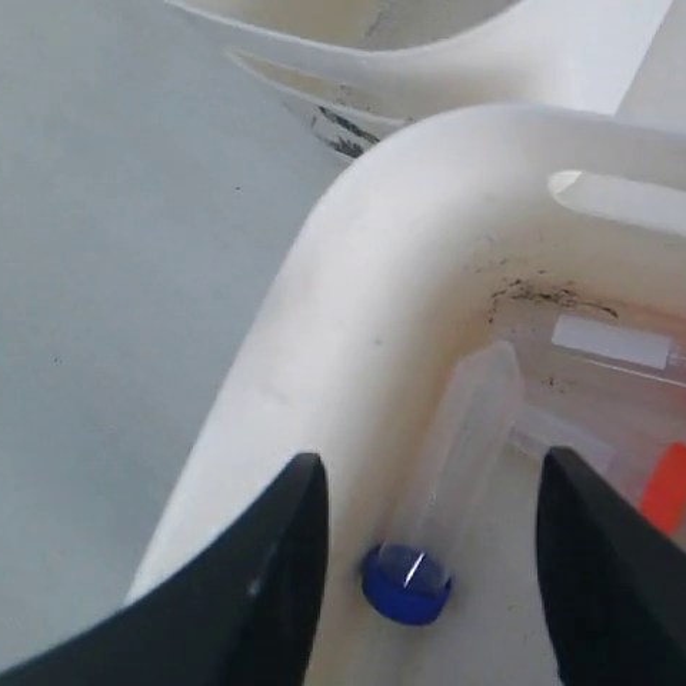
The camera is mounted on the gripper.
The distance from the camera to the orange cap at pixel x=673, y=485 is 0.259 metres.
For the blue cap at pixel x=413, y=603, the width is 0.036 metres.
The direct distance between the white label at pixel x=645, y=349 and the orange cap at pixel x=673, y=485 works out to 0.055 metres.
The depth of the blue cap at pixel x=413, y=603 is 0.275 metres.
